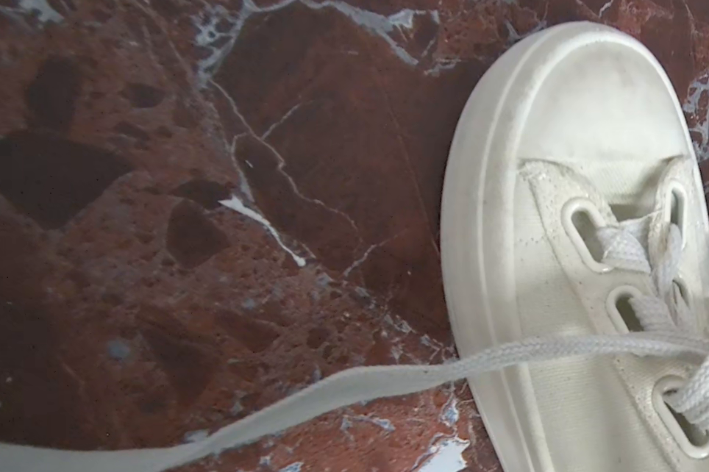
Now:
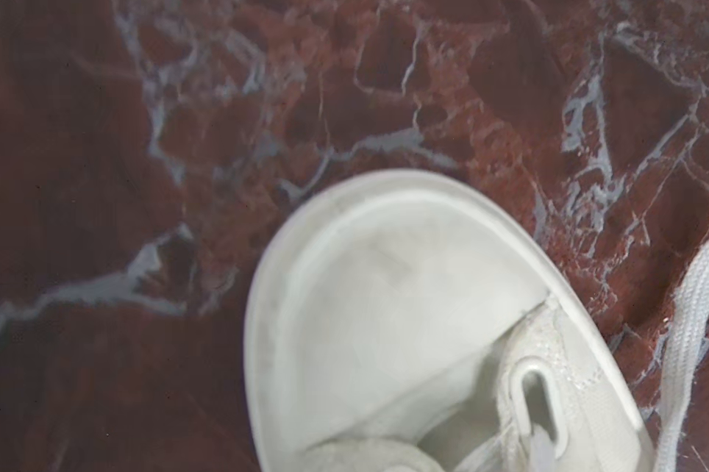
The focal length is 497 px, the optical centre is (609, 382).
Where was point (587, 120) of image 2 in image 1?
[701, 100]
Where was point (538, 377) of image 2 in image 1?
[679, 196]
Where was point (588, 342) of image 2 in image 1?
[701, 204]
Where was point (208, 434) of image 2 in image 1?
[398, 157]
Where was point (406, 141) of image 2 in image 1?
hidden
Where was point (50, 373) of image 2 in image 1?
[309, 52]
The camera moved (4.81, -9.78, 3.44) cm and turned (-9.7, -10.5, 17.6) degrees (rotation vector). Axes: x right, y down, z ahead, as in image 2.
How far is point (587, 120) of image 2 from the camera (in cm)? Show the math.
In image 1: (701, 100)
Lens distortion: small, but non-square pixels can throw off triangulation
Depth ≈ 18.1 cm
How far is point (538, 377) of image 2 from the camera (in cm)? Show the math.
In image 1: (679, 196)
Lens distortion: small, but non-square pixels can throw off triangulation
Depth ≈ 12.2 cm
